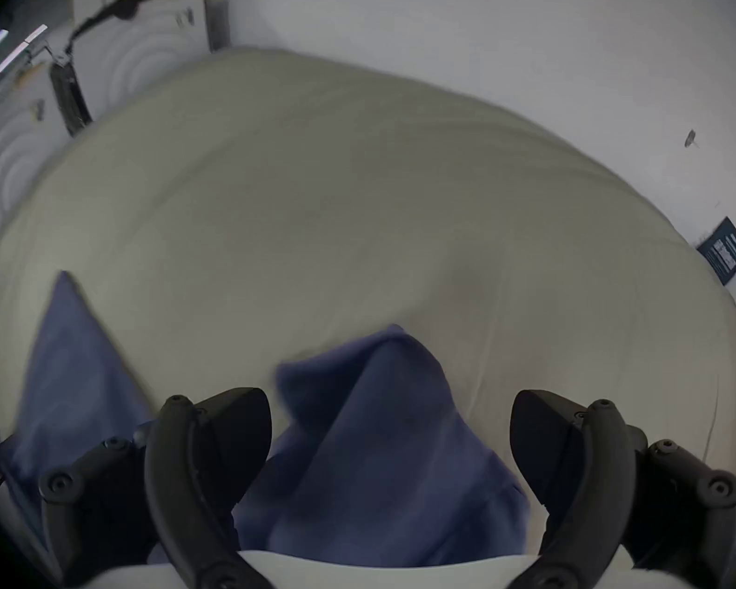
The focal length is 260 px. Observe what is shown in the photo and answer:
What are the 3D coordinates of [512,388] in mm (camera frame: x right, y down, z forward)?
(89, 62, 144)

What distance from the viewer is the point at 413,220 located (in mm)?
207

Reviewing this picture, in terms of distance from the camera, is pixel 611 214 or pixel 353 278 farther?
pixel 611 214

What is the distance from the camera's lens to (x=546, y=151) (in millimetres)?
307

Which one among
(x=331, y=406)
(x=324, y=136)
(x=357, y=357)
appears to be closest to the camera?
(x=331, y=406)

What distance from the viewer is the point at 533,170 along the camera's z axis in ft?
0.884

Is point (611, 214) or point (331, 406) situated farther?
point (611, 214)

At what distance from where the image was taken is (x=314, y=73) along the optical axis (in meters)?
0.406

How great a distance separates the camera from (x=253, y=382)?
0.140 meters

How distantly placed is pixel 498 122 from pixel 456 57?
0.250m

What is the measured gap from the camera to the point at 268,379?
143 millimetres

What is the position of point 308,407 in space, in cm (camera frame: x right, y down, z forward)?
(-3.1, 5.7, 12.5)

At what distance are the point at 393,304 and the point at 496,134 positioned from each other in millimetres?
325

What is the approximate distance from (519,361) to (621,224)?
0.965 ft

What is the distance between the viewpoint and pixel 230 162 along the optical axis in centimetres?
23.7

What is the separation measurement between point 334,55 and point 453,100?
1.526ft

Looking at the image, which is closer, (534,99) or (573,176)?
(573,176)

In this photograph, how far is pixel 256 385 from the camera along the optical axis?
0.459 ft

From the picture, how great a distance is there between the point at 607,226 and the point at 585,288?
0.455ft

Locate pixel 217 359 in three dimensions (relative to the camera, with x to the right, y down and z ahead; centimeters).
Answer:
(-9.3, 4.1, 14.5)

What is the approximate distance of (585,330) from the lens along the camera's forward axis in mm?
164

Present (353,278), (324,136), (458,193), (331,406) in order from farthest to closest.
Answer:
(324,136), (458,193), (353,278), (331,406)

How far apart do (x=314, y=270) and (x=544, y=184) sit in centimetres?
28.8
